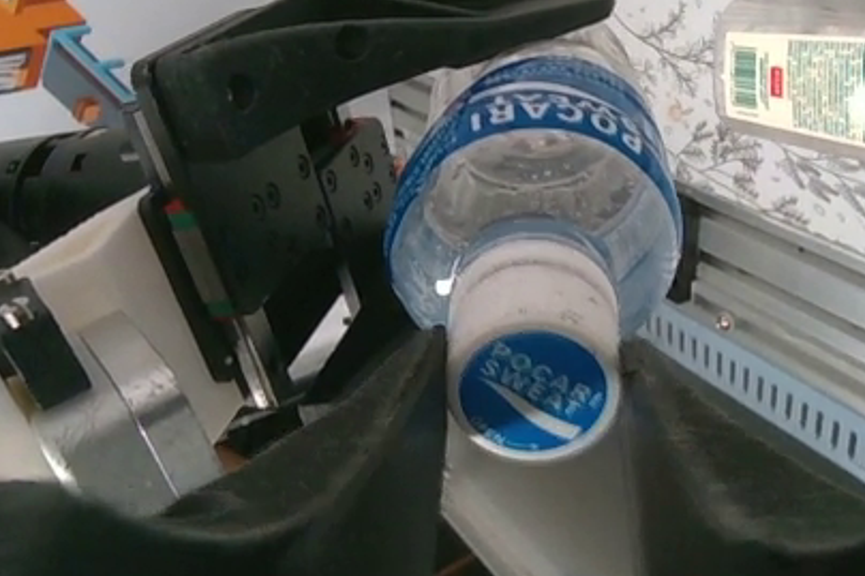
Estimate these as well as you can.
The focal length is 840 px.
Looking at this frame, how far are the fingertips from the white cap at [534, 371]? approximately 1.5 centimetres
